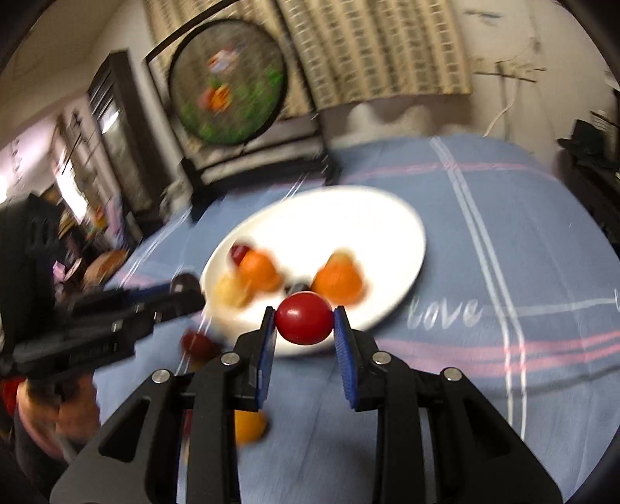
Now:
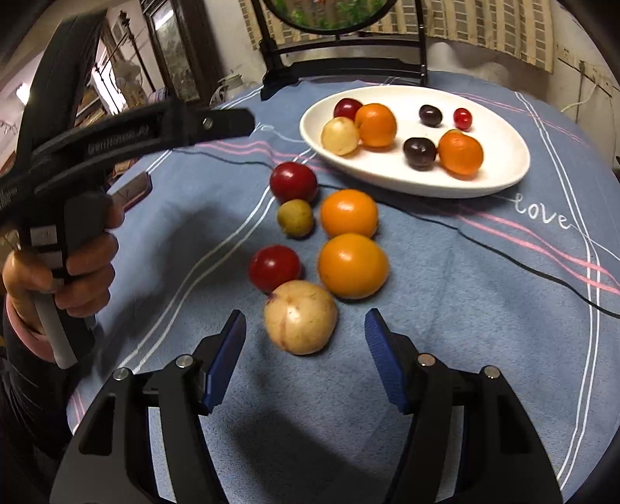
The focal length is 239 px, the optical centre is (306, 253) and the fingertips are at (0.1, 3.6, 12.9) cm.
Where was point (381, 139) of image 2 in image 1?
[267, 283]
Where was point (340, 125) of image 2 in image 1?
[227, 283]
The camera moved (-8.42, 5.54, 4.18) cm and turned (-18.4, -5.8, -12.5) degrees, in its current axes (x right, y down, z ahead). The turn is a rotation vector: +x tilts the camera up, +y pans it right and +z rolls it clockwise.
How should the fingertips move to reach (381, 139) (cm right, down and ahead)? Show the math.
In image 1: (267, 283)
Lens distortion: too large to triangulate
Estimated depth ≈ 19.8 cm
Right of the camera ≈ 7.0 cm
Down from the camera ≈ -10.6 cm
From the fingertips = (right, down, depth) − fingertips = (7.0, -10.6, 19.8) − (0.1, 3.6, 12.9) = (6.9, -14.2, 6.9) cm
Would closing now pinch that exact spot? no
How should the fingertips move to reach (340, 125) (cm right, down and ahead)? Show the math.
In image 1: (227, 283)
Lens distortion: too large to triangulate
Estimated depth ≈ 19.0 cm
Right of the camera ≈ 3.0 cm
Down from the camera ≈ -11.4 cm
From the fingertips = (right, down, depth) − fingertips = (3.0, -11.4, 19.0) − (0.1, 3.6, 12.9) = (2.9, -15.0, 6.1) cm
Would closing now pinch that exact spot? no
